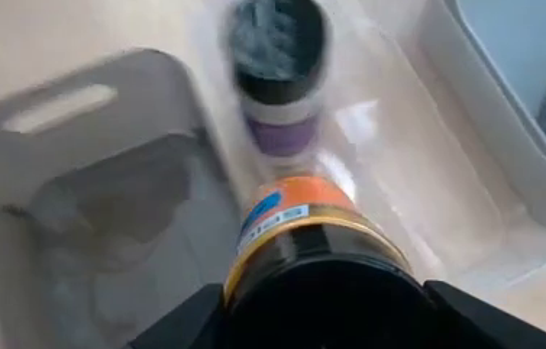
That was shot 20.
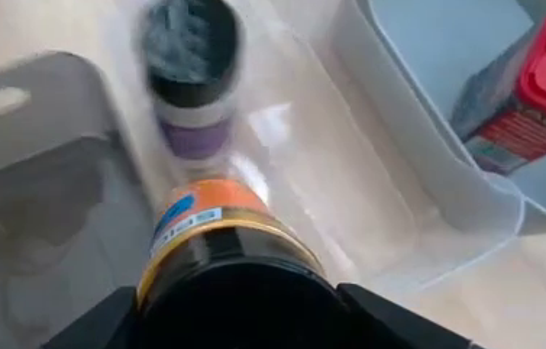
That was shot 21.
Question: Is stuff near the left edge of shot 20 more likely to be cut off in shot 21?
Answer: Yes

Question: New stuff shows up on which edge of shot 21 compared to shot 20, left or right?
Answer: Right

